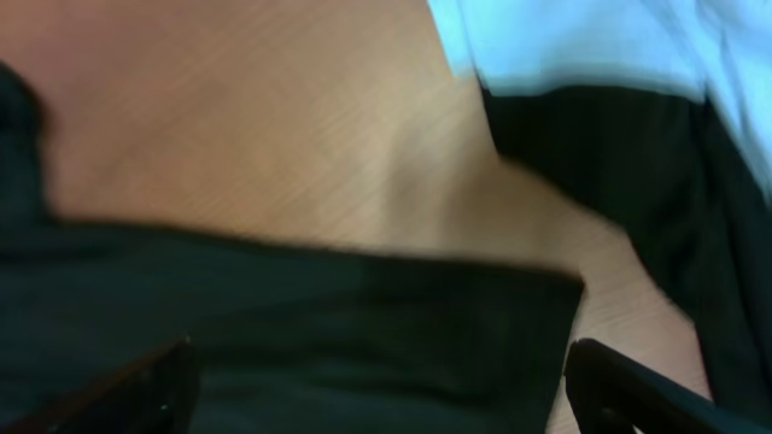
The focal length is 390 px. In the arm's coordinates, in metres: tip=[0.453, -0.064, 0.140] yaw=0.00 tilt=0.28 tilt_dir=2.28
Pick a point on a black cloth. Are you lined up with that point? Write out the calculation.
Black cloth: at (352, 342)
Where the gripper would land: (429, 221)
Offset right in the picture: about -0.048 m
Offset up in the picture: about -0.088 m
Picture right, in the arm's axes = (cos(yaw), sin(yaw)) = (cos(0.00), sin(0.00)) = (1.000, 0.000)
Picture up, in the arm's axes = (-sin(yaw), cos(yaw)) = (0.000, 1.000)
Move = offset right * picture right + offset up * picture up = -0.048 * (1.000, 0.000) + (-0.088) * (0.000, 1.000) = (-0.048, -0.088) m
Goal = tip + move = (0.453, -0.064) + (-0.048, -0.088) = (0.405, -0.152) m
Length of the move = sqrt((-0.048)^2 + (-0.088)^2) = 0.100 m
Lined up (within 0.02 m)? 0.100 >= 0.02, so no
